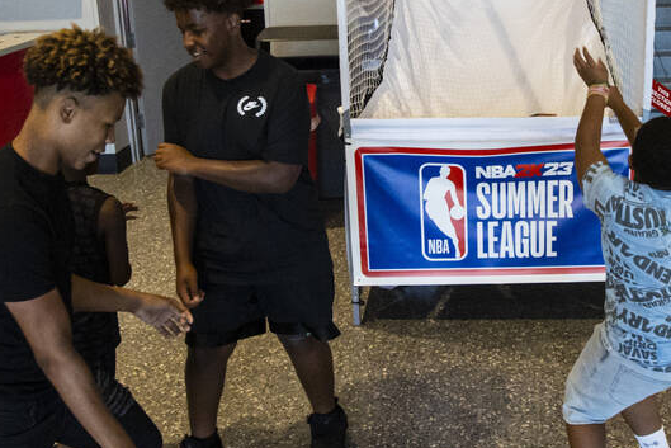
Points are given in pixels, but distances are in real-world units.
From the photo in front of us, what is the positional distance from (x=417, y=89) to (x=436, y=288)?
3.08 ft

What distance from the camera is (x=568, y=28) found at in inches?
180

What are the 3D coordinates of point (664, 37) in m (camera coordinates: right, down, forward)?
(2.57, -1.46, 7.85)

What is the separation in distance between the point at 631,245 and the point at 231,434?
157 centimetres

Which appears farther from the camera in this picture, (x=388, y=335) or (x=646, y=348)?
(x=388, y=335)

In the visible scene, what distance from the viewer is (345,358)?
3890 mm

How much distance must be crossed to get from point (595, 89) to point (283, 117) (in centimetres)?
86

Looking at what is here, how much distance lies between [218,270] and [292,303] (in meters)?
0.23

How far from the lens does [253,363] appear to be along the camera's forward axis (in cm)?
387

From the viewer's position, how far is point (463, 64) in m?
4.58

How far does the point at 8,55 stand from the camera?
5.90 metres

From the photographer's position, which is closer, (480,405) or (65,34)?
(65,34)

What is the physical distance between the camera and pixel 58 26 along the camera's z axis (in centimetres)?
655

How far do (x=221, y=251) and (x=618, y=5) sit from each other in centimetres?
232

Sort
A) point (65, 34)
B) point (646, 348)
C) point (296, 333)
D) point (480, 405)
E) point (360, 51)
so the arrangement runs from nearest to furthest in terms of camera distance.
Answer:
point (65, 34) < point (646, 348) < point (296, 333) < point (480, 405) < point (360, 51)

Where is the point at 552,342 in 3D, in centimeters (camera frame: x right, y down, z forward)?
(88, 48, 401)

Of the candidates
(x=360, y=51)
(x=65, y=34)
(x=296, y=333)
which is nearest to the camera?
(x=65, y=34)

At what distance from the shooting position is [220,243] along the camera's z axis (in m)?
2.79

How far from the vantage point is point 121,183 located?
661cm

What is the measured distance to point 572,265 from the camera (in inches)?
158

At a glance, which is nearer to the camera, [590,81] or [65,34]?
[65,34]

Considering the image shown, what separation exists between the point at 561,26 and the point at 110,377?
9.62 feet

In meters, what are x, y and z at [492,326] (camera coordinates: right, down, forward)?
(0.67, 0.44, 4.18)
